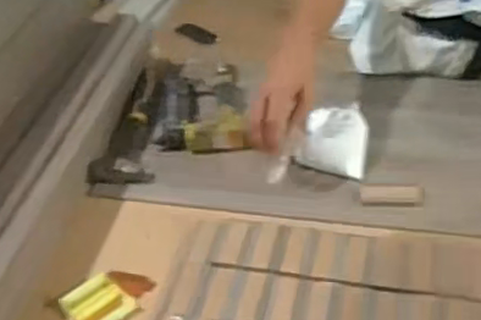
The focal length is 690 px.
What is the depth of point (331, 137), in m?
0.976
